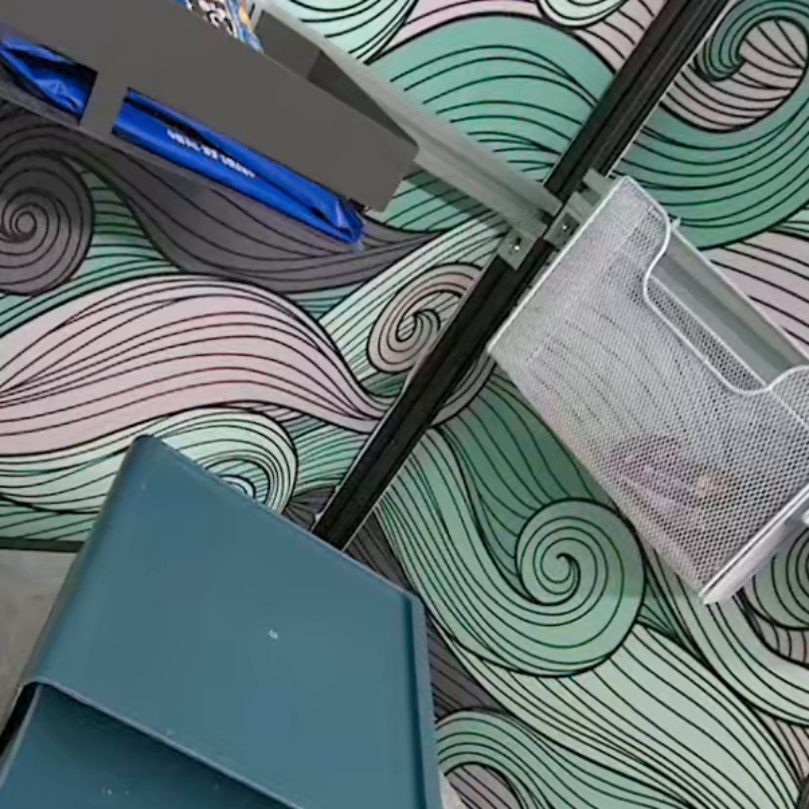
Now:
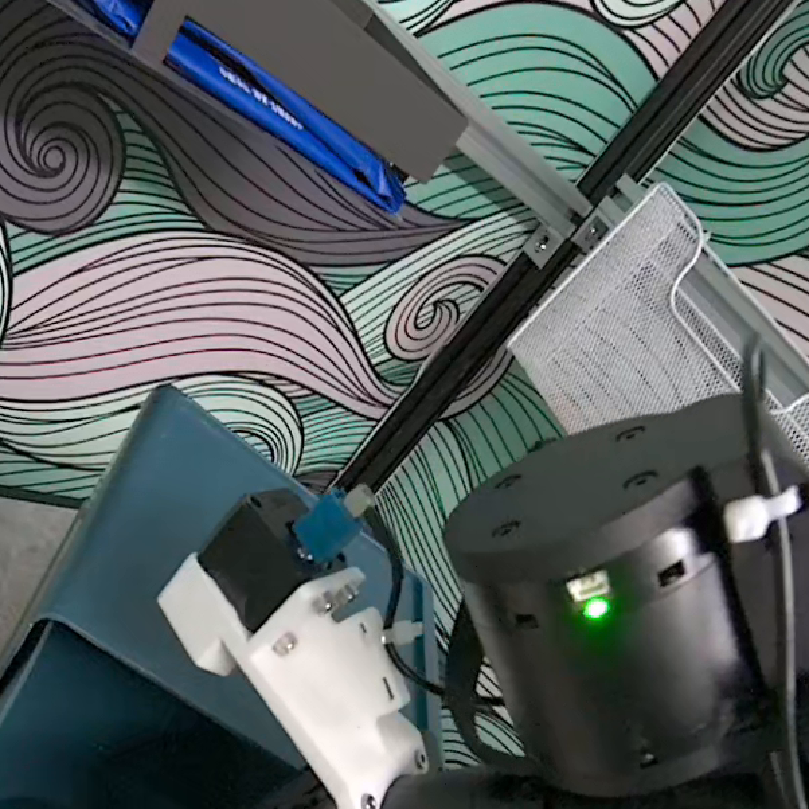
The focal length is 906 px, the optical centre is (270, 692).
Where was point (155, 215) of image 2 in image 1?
[129, 264]
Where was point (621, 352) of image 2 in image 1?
[602, 344]
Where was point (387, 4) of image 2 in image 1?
[335, 38]
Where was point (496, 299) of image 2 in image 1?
[475, 303]
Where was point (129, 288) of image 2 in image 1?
[111, 336]
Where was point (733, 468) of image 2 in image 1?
moved
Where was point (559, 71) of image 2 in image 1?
[515, 78]
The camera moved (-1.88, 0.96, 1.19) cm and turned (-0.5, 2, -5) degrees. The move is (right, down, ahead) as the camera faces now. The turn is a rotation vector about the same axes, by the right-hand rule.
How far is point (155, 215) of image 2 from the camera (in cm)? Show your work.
In image 1: (129, 264)
Lens distortion: small, but non-square pixels can throw off triangulation
Depth ≈ 63.0 cm
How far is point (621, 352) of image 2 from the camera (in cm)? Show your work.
In image 1: (602, 344)
Lens distortion: small, but non-square pixels can throw off triangulation
Depth ≈ 69.6 cm
